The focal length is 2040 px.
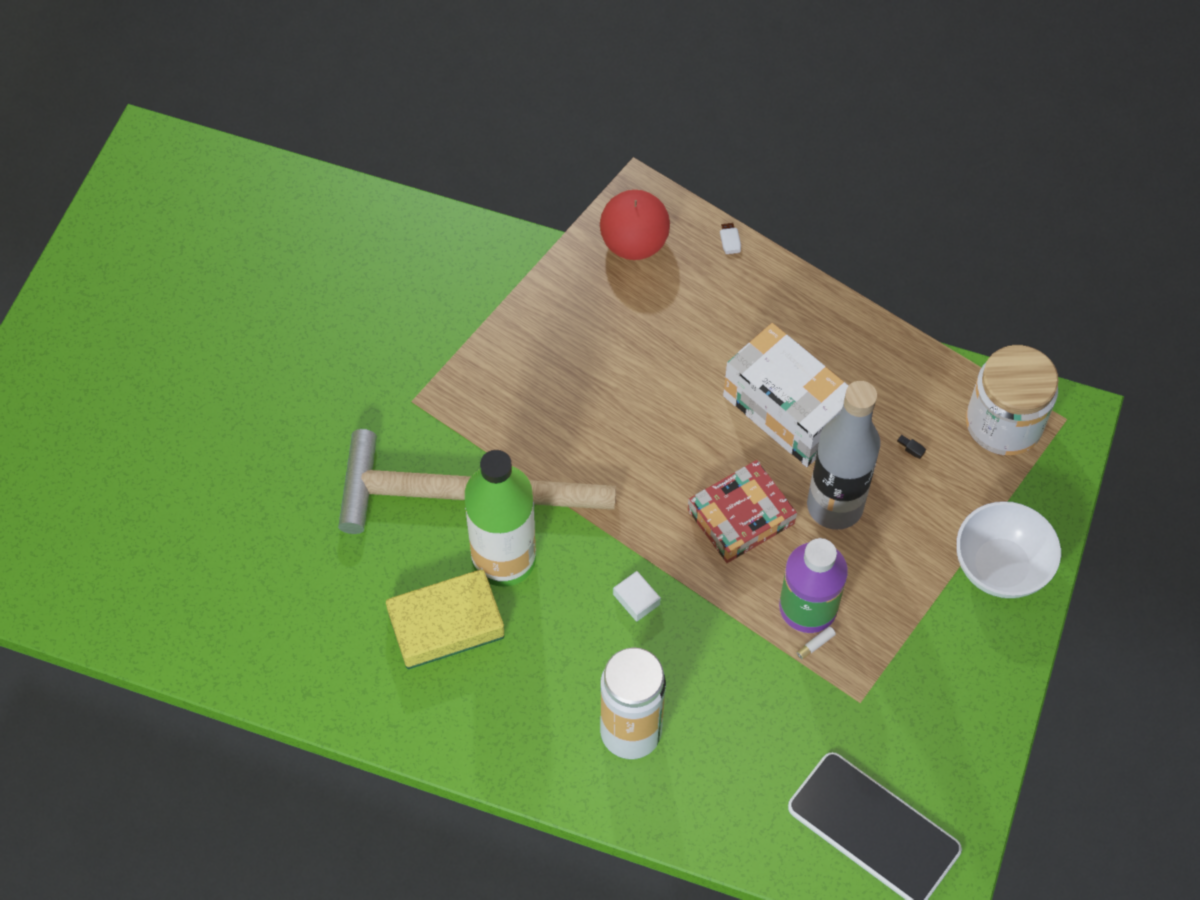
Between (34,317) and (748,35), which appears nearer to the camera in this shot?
(34,317)

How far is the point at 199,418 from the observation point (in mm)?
2193

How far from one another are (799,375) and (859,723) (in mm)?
368

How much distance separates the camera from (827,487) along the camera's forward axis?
2060mm

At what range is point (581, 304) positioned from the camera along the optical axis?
2262 mm

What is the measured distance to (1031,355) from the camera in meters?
2.116

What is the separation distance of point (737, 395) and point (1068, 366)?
970 millimetres

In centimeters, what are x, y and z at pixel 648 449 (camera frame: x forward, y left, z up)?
(217.6, -5.2, 0.1)

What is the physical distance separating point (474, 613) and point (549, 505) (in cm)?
15.4

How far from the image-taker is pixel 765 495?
211.8cm

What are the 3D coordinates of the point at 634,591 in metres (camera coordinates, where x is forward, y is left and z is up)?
(2.077, -0.035, -0.144)

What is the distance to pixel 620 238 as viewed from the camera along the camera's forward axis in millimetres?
2239

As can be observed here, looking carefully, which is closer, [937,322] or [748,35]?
[937,322]

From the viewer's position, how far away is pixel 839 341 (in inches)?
88.22

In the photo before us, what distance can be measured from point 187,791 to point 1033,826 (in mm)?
1104

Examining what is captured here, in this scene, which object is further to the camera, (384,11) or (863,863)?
(384,11)

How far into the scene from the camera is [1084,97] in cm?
321.8
